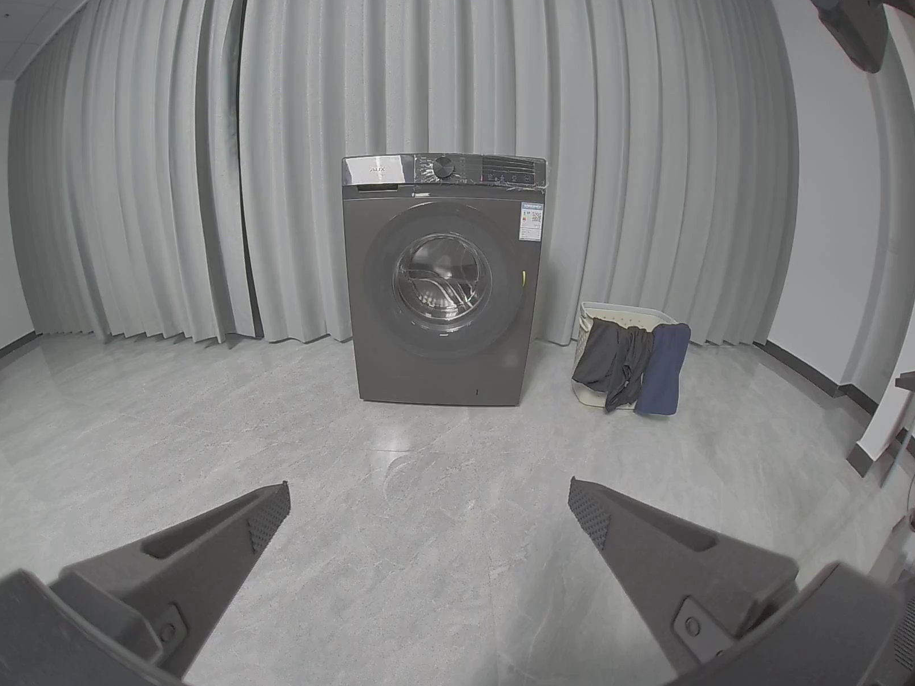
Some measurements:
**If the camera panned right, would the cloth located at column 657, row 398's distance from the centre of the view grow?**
no

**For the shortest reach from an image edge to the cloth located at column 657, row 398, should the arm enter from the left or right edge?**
right

